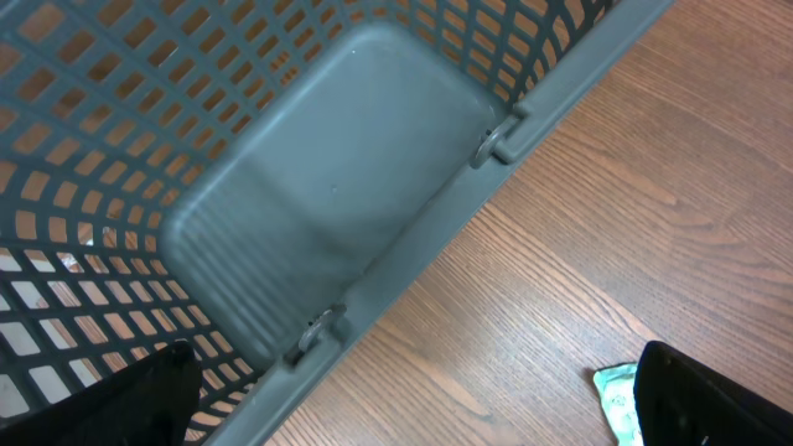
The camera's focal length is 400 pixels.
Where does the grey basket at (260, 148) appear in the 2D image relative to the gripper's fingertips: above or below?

above

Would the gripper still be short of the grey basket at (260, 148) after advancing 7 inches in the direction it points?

yes

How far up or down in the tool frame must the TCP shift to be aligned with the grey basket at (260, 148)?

down 1.9 inches

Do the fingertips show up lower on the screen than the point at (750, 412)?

no

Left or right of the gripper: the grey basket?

left

